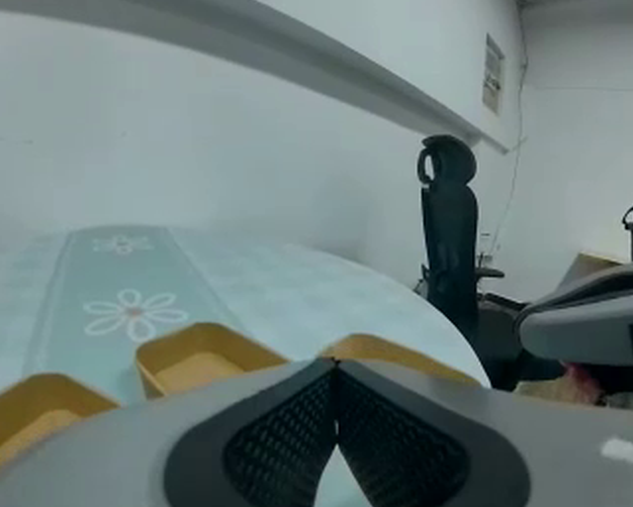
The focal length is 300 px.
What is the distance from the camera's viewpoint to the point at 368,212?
1495 mm

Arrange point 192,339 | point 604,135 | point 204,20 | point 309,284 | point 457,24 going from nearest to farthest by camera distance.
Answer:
point 192,339
point 309,284
point 204,20
point 457,24
point 604,135

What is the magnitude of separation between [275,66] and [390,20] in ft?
1.932

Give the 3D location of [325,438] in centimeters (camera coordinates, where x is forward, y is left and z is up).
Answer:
(9.7, -0.2, -6.4)

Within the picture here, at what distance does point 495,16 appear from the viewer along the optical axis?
170.1 centimetres

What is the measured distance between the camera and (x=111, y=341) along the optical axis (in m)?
0.344

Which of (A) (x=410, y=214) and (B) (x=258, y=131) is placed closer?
(B) (x=258, y=131)

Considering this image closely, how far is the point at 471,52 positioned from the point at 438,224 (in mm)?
1413

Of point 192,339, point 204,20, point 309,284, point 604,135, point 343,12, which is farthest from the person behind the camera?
point 604,135

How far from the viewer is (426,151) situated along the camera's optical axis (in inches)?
38.98

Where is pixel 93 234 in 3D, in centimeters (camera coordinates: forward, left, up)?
(72.0, 60.6, 3.7)

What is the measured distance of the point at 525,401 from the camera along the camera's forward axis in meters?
0.065

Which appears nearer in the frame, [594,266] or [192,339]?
[192,339]

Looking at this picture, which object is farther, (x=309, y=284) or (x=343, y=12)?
(x=343, y=12)

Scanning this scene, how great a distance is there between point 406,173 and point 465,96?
27.24 inches

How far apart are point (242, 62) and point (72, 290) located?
0.869m

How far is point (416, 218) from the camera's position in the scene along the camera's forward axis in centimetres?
179.9

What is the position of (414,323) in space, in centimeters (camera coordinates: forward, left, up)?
(51.6, -17.3, -12.8)

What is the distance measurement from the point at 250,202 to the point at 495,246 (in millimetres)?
2457

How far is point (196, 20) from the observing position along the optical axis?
75.7 cm

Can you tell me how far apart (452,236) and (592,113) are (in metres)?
2.377

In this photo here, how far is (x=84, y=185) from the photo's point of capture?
0.738 meters

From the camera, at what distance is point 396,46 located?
1.120 m
